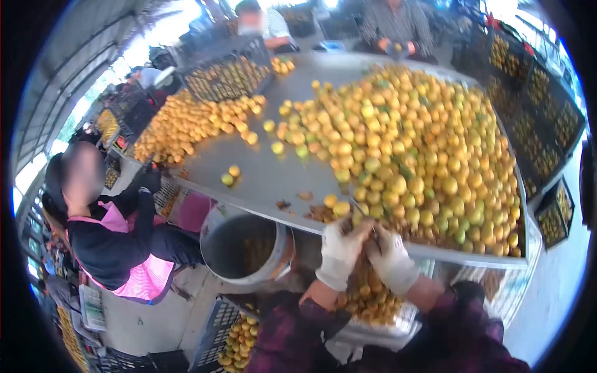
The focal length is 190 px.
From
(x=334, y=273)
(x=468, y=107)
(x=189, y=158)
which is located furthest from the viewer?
(x=189, y=158)

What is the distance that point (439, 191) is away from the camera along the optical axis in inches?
17.65

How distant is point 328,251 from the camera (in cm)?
29.5

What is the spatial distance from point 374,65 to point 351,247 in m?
1.046

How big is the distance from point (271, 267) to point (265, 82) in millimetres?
978

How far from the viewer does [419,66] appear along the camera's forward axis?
0.814 meters

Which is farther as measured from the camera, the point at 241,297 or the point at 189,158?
the point at 189,158

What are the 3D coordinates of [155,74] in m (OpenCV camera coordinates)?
(-2.372, -1.733, 1.938)

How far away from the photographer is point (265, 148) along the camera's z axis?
759 mm

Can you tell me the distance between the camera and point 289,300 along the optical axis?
306 mm

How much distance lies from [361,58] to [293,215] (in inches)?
41.41

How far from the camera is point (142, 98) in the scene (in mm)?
1723

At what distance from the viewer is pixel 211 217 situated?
0.642 m

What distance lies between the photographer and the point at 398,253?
0.270m

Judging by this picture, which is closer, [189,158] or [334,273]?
[334,273]

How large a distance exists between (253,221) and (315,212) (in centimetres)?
40.2

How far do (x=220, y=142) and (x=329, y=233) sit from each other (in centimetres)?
74.2

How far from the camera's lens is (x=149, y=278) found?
484 millimetres

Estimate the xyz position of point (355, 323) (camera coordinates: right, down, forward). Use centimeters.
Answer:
(17.1, 47.4, 50.3)

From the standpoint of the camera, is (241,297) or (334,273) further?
(241,297)

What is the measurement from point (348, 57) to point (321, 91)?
1.666 feet

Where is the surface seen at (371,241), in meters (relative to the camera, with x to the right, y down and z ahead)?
(0.114, 0.100, 0.305)

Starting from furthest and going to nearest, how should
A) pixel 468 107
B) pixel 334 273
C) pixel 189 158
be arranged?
pixel 189 158
pixel 468 107
pixel 334 273
